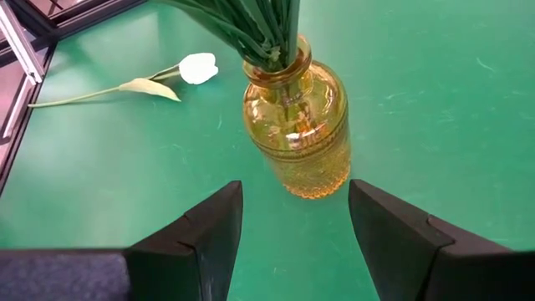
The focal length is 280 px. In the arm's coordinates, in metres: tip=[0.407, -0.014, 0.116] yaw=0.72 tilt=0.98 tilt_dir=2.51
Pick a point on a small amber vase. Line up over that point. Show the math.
Small amber vase: at (294, 97)
Where the gripper would land: (330, 257)
Offset right in the image ~ 0.003 m
Offset up in the image ~ 0.055 m
Image right, in the arm's axes = (cos(yaw), sin(yaw)) = (cos(0.72), sin(0.72)) = (0.752, 0.659)
Image up, in the arm's axes = (-sin(yaw), cos(yaw)) = (-0.659, 0.752)
Move = offset right * image right + offset up * image up = 0.003 * (0.752, 0.659) + 0.055 * (-0.659, 0.752) = (-0.034, 0.043) m
Goal = tip + move = (0.407, -0.014) + (-0.034, 0.043) = (0.373, 0.029) m
Distance to move = sqrt((-0.034)**2 + 0.043**2) = 0.055 m
Already lined up (within 0.02 m)? 0.055 >= 0.02, so no
